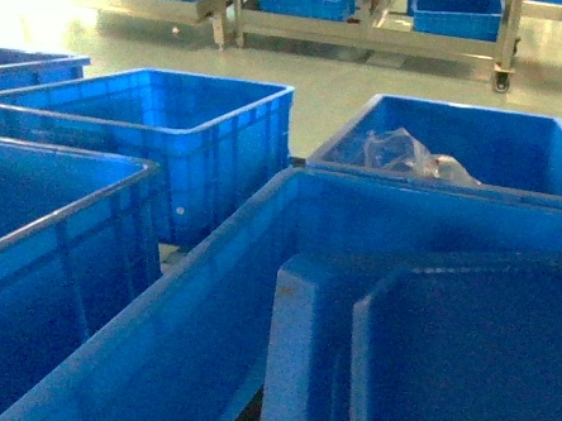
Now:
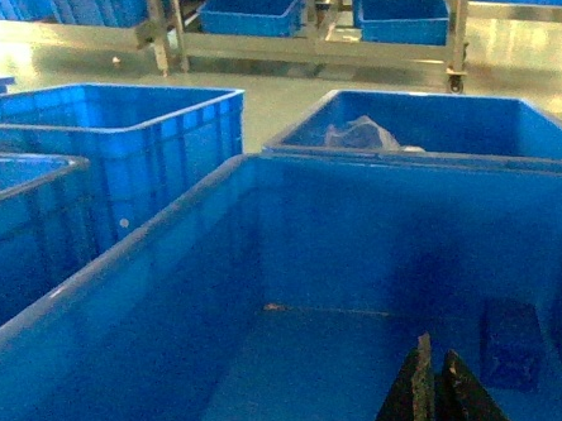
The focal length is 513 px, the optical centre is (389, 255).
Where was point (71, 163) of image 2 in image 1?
[145, 167]
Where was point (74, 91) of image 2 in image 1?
[141, 76]
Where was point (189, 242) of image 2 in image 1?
[240, 251]
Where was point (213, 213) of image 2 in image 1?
[260, 224]
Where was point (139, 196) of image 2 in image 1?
[195, 188]
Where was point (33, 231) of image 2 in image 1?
[113, 226]
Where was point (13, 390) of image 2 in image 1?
[114, 372]
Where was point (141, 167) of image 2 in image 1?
[199, 163]
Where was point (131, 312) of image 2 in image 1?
[192, 312]
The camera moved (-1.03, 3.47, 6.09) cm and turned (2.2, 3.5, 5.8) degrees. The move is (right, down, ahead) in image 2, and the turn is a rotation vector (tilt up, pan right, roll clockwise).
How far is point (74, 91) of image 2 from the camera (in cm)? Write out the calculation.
Match in image 1: (141, 76)
Lens distortion: small
With the camera's turn undone = (141, 76) rotated by (-2.2, -3.5, -5.8) degrees = (88, 120)
Parallax in y = 120 - 91 = 29 px
Pixels from centre = 120 - 255 = -135 px
Depth = (focal length * move down - pixels from centre * move ahead) / parallax = (513 * 3.47 - (-135) * 6.09) / 29 = (1780.11 - (-822.15)) / 29 = 2602.26 / 29 = 89.7 cm
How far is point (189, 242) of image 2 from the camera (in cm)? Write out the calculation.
Match in image 1: (240, 251)
Lens distortion: small
With the camera's turn undone = (240, 251) rotated by (-2.2, -3.5, -5.8) degrees = (207, 288)
Parallax in y = 288 - 242 = 46 px
Pixels from centre = 288 - 255 = 33 px
Depth = (focal length * move down - pixels from centre * move ahead) / parallax = (513 * 3.47 - 33 * 6.09) / 46 = (1780.11 - 200.97) / 46 = 1579.14 / 46 = 34.3 cm
